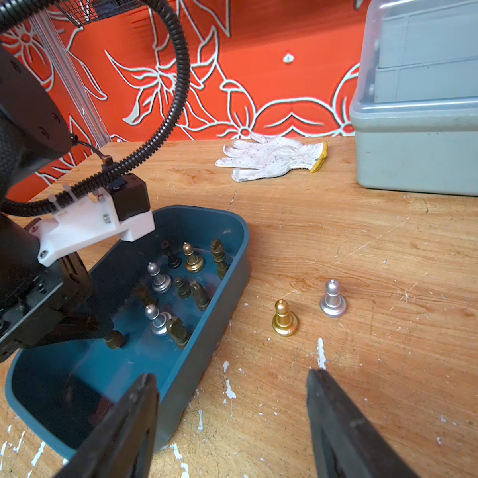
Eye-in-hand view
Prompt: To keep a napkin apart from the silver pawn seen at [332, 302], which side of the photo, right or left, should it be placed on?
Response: Left.

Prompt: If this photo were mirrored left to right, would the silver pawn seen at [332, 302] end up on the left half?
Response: Yes.

